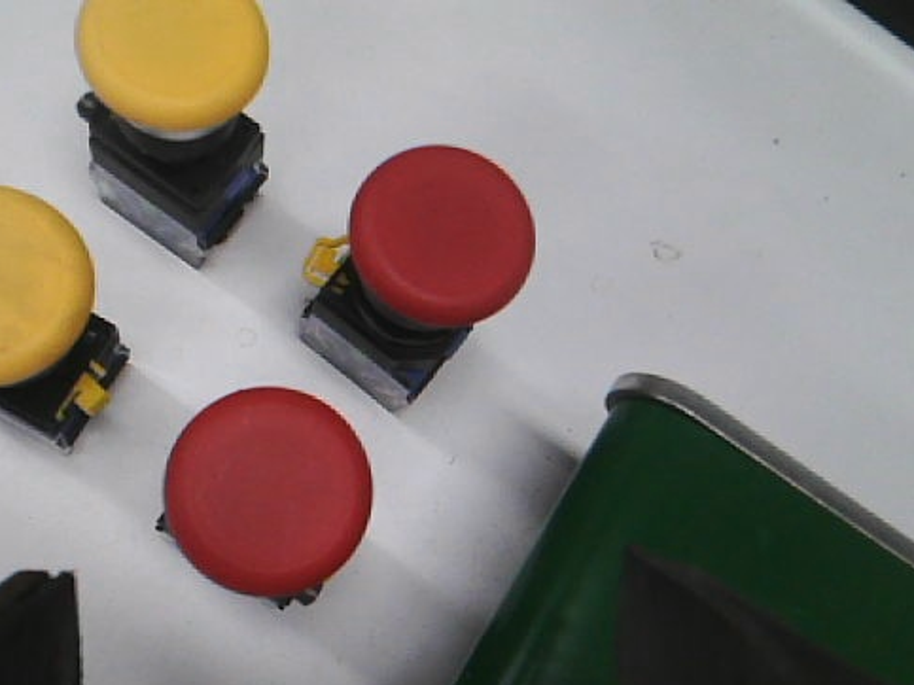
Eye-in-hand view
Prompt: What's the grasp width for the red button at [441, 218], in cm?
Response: roughly 3.8 centimetres

